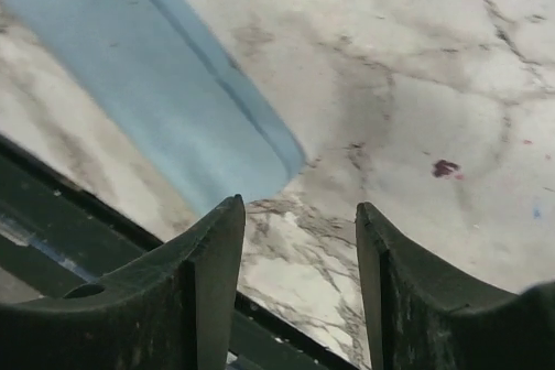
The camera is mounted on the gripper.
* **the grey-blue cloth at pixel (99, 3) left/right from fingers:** 8.4 centimeters left
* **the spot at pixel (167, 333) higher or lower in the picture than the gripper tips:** lower
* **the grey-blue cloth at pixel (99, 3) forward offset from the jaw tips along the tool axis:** 8.3 centimeters
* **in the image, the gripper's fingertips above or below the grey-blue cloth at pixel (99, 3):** below
